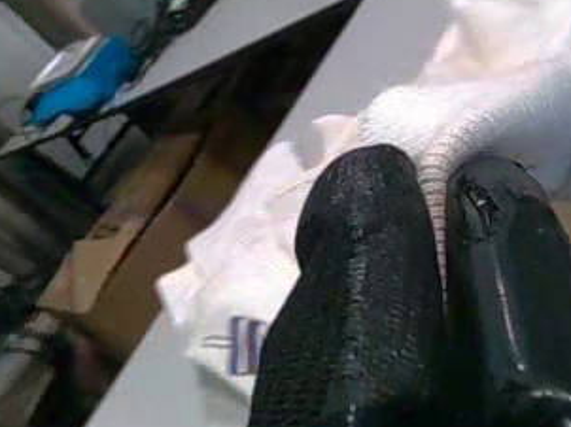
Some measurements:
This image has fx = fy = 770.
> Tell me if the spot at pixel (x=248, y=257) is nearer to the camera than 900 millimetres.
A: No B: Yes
B
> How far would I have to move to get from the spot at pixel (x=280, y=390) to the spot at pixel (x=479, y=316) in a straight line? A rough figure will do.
18 millimetres
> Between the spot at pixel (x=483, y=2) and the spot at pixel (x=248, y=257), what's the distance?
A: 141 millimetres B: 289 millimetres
B
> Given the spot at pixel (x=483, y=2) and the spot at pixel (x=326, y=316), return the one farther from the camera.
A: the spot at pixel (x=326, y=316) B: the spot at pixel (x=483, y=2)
B
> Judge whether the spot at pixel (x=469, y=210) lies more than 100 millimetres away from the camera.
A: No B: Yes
A
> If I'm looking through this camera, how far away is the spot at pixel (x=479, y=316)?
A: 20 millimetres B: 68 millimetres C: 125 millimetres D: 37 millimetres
B
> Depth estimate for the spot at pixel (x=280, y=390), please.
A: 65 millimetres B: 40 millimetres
A
